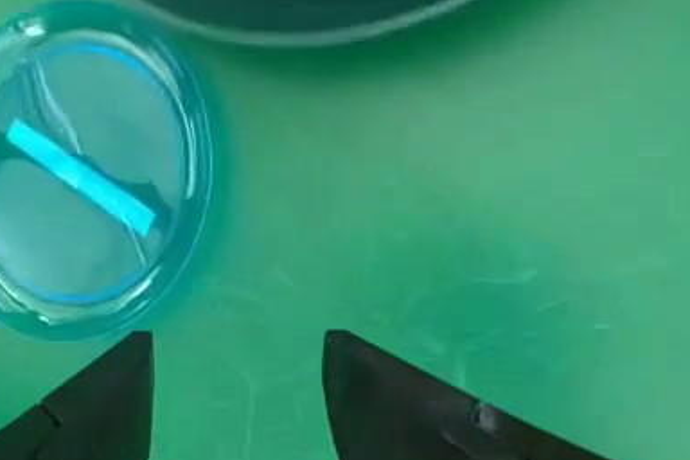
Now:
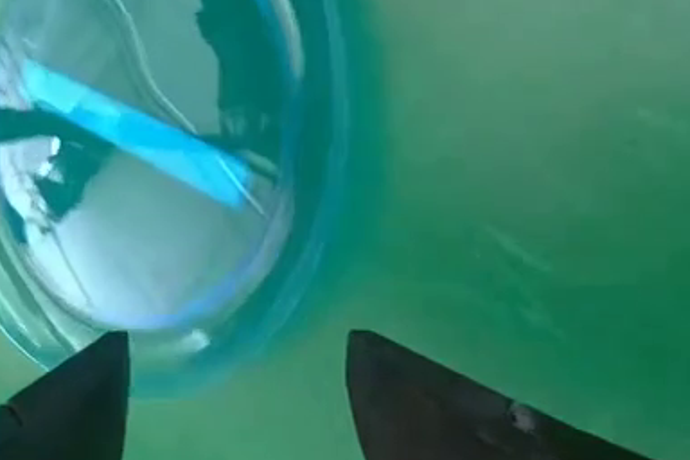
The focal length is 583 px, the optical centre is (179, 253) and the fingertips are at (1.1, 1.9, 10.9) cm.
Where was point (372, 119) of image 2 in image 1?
[224, 202]
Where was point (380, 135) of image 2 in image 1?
[227, 211]
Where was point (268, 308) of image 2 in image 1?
[145, 299]
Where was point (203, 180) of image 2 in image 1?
[125, 217]
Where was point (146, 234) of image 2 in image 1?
[79, 243]
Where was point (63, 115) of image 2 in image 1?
[33, 159]
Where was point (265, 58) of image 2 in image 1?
[172, 155]
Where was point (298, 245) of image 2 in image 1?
[174, 264]
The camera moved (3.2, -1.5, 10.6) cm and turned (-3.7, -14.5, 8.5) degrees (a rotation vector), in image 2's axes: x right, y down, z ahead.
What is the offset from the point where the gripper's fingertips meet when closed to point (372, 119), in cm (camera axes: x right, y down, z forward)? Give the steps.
Same point in image 1: (224, 202)
Lens distortion: small
Without the rotation = (224, 202) rotated by (3.7, 14.5, -8.5) degrees = (368, 142)
Shift in y = 142 − 119 = 23 px
Pixels from centre = 142 − 253 = -111 px
Depth = (focal length × move down − pixels from centre × move ahead) / shift = (583 × (-1.5) − (-111) × 10.6) / 23 = (-874.5 − (-1176.6)) / 23 = 302.1 / 23 = 13.1 cm
Right of the camera = (x − centre x) × depth / focal length = (372 − 179) × 13.1 / 583 = 4.3 cm
Down from the camera = (y − centre y) × depth / focal length = (119 − 253) × 13.1 / 583 = -3.0 cm
Offset = (right, down, depth) − fingertips = (4.3, -3.0, 13.1) − (1.1, 1.9, 10.9) = (3.2, -4.9, 2.2) cm
Between the fingers? no
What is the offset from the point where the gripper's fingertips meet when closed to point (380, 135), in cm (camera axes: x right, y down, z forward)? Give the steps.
Same point in image 1: (227, 211)
Lens distortion: small
Without the rotation = (227, 211) rotated by (3.7, 14.5, -8.5) degrees = (372, 151)
Shift in y = 151 − 135 = 16 px
Pixels from centre = 151 − 253 = -102 px
Depth = (focal length × move down − pixels from centre × move ahead) / shift = (583 × (-1.5) − (-102) × 10.6) / 16 = (-874.5 − (-1081.2)) / 16 = 206.7 / 16 = 12.9 cm
Right of the camera = (x − centre x) × depth / focal length = (380 − 179) × 12.9 / 583 = 4.4 cm
Down from the camera = (y − centre y) × depth / focal length = (135 − 253) × 12.9 / 583 = -2.6 cm
Offset = (right, down, depth) − fingertips = (4.4, -2.6, 12.9) − (1.1, 1.9, 10.9) = (3.3, -4.5, 2.0) cm
Between the fingers? no
